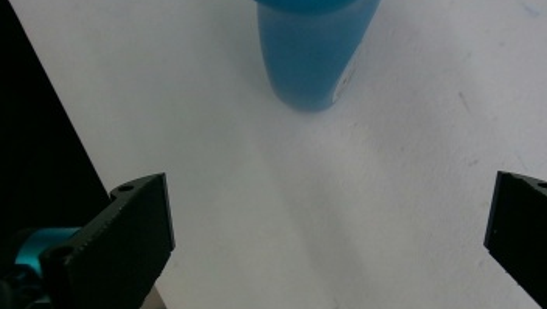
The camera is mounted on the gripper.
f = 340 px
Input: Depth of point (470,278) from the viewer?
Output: 20.9cm
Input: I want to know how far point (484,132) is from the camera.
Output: 21.1cm
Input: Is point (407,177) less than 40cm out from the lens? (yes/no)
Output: Yes
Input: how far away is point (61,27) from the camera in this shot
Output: 24.6cm
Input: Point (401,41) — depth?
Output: 21.9cm
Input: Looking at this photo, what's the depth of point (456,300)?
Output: 20.9cm
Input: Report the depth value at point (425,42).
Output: 21.8cm
